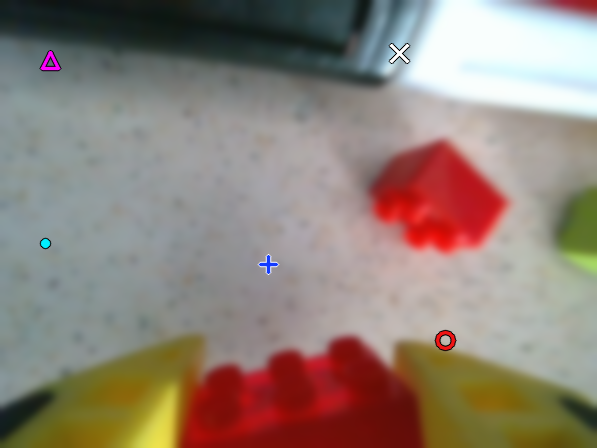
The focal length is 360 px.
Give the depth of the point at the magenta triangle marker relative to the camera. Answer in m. ~0.112 meters.
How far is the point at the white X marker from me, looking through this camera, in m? ~0.100 meters.
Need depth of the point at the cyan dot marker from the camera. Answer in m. ~0.112 meters.
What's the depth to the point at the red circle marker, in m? ~0.146 meters.
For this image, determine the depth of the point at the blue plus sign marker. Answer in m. ~0.129 meters.
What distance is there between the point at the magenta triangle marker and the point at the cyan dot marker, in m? ~0.057 meters.
